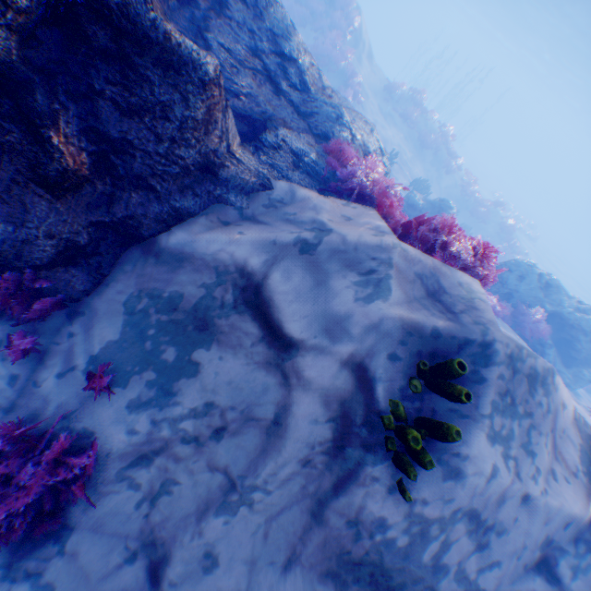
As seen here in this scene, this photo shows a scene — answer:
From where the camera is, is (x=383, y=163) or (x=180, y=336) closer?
(x=180, y=336)

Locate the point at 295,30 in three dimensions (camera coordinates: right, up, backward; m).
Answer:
(-0.01, 4.87, -5.44)

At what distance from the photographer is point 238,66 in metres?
4.84

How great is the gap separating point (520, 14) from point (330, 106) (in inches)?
1752

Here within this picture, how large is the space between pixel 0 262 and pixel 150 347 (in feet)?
5.48

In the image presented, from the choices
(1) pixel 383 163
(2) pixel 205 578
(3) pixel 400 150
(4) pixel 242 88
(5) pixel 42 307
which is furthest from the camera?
(3) pixel 400 150

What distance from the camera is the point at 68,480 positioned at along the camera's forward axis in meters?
2.88

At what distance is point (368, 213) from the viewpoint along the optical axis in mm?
4188

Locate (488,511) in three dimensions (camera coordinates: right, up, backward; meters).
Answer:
(1.82, -2.04, -2.80)

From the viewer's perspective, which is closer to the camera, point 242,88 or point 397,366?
point 397,366

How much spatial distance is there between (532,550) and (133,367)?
455cm

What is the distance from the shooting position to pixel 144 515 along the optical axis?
2885 mm

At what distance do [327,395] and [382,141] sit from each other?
1874 centimetres

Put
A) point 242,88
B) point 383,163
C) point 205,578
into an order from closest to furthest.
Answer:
point 205,578, point 242,88, point 383,163

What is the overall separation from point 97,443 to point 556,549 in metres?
4.86

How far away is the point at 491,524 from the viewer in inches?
112

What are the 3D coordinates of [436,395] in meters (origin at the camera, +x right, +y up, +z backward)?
(1.39, -0.99, -2.92)

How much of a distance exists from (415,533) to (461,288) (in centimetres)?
254

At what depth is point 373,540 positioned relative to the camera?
2.74 metres

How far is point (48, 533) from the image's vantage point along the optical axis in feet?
9.40

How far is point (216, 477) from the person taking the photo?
2.90 m

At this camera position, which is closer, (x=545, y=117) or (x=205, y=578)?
(x=205, y=578)

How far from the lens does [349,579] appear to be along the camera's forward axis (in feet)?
9.10
